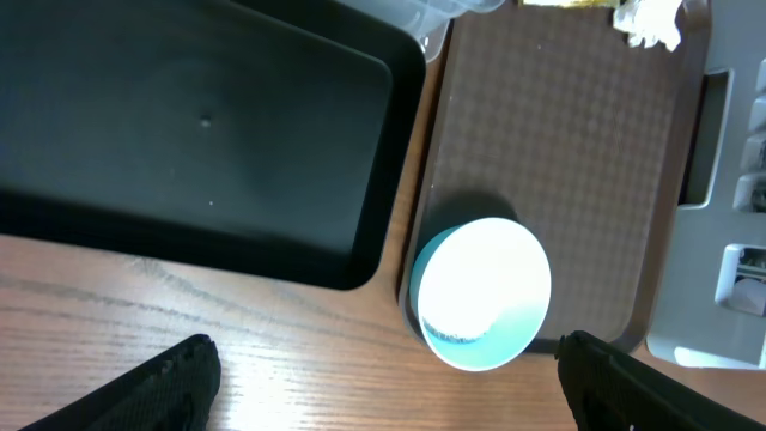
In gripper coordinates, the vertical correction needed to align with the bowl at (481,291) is 5.3 inches down.
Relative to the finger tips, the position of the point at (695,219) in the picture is higher.
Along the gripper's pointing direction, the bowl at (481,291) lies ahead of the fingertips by 7.9 inches.
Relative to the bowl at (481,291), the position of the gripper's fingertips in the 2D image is lower.
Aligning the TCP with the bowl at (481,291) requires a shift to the right.
